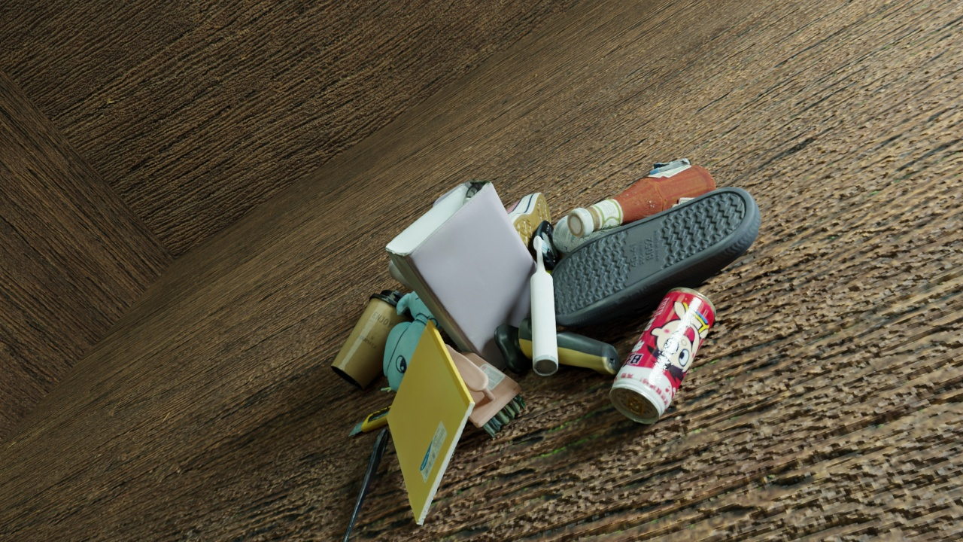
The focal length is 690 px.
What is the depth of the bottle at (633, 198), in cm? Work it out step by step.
Edge pixels: (568, 226), (706, 169)
Actual size across the view: about 18.1 cm
Size in pixels = sqrt((706 - 568)^2 + (226 - 169)^2) = 149 px
Depth = focal length * actual size / size in pixels = 690 * 18.1 / 149 = 83.8 cm
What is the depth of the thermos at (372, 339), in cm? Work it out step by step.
Edge pixels: (401, 292), (348, 382)
Actual size across the view: about 15.5 cm
Size in pixels = sqrt((401 - 348)^2 + (382 - 292)^2) = 104 px
Depth = focal length * actual size / size in pixels = 690 * 15.5 / 104 = 102.8 cm
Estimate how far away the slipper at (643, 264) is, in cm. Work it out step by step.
Edge pixels: (555, 302), (759, 211)
Actual size across the view: about 24.3 cm
Size in pixels = sqrt((759 - 555)^2 + (302 - 211)^2) = 223 px
Depth = focal length * actual size / size in pixels = 690 * 24.3 / 223 = 75.2 cm
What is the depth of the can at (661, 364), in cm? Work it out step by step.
Edge pixels: (701, 293), (626, 417)
Actual size across the view: about 13.7 cm
Size in pixels = sqrt((701 - 626)^2 + (417 - 293)^2) = 145 px
Depth = focal length * actual size / size in pixels = 690 * 13.7 / 145 = 65.2 cm
